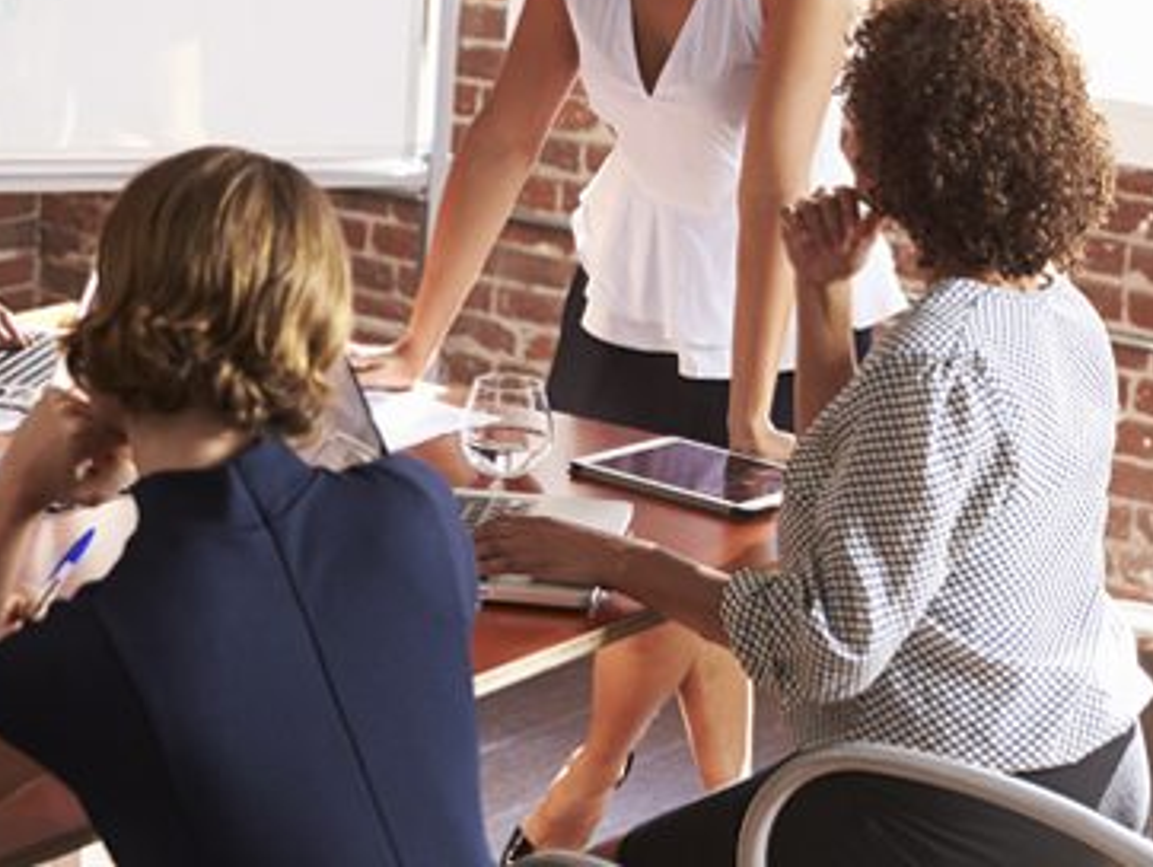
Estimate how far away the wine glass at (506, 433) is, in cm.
295.7
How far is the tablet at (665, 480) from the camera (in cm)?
321.9
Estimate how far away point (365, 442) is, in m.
2.80
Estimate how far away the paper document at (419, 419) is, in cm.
341.4
